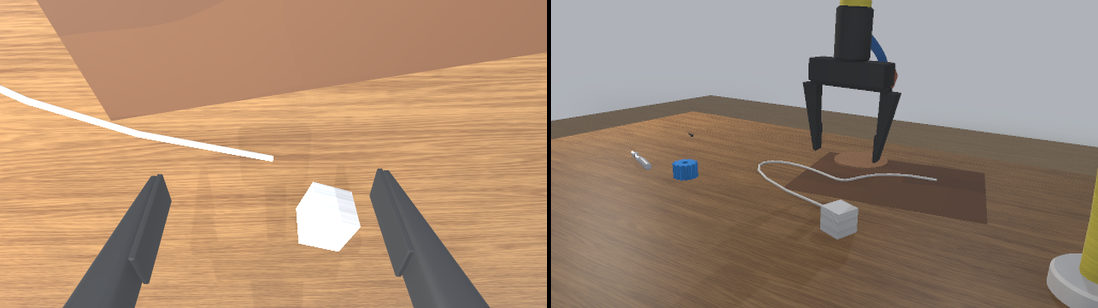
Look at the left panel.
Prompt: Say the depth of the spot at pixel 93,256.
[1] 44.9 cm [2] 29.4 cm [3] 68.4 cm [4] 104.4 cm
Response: 2

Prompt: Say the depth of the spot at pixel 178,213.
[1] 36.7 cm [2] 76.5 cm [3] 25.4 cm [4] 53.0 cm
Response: 3

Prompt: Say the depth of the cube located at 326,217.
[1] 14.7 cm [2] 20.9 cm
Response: 2

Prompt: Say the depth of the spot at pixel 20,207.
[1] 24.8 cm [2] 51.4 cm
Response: 1

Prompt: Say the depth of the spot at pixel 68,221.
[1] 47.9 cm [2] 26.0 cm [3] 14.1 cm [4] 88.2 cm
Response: 2

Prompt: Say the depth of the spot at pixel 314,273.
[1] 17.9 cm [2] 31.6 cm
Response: 2

